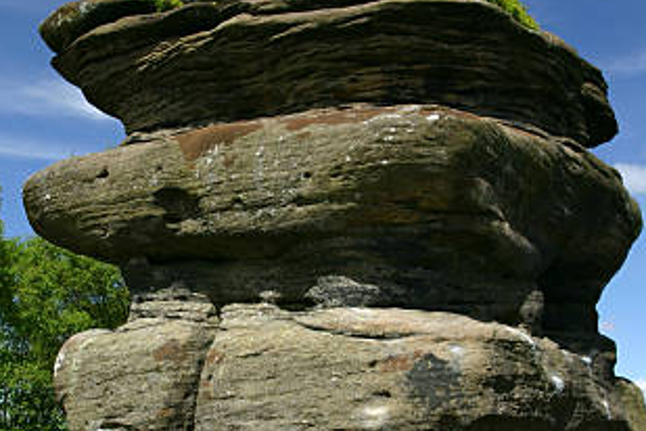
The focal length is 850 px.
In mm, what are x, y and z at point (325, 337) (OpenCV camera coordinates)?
(20, 1517, 10494)

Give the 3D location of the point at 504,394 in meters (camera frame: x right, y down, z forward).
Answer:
(2.18, 2.17, 10.42)

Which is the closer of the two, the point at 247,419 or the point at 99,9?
the point at 247,419

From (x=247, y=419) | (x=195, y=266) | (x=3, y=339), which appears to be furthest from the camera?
(x=3, y=339)

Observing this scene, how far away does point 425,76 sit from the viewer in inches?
484

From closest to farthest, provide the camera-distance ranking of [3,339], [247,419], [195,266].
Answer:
[247,419] → [195,266] → [3,339]

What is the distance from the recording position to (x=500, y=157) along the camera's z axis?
11449mm

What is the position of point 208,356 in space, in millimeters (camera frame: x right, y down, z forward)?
(-1541, 1891, 11181)

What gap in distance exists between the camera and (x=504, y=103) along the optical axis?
12951mm

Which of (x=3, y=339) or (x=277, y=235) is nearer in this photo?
(x=277, y=235)

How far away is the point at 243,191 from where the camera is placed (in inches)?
450

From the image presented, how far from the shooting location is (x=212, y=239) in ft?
38.6

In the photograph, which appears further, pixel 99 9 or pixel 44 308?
pixel 44 308

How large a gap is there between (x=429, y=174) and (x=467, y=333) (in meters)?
2.00

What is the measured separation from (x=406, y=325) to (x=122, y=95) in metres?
6.37

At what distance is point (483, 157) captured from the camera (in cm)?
1107

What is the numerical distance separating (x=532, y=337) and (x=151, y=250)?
554 centimetres

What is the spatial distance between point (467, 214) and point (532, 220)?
189cm

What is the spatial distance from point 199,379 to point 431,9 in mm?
5915

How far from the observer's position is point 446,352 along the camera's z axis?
399 inches

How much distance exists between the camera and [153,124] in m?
13.4

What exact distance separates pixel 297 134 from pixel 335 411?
361 centimetres

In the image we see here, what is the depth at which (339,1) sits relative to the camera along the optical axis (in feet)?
39.9
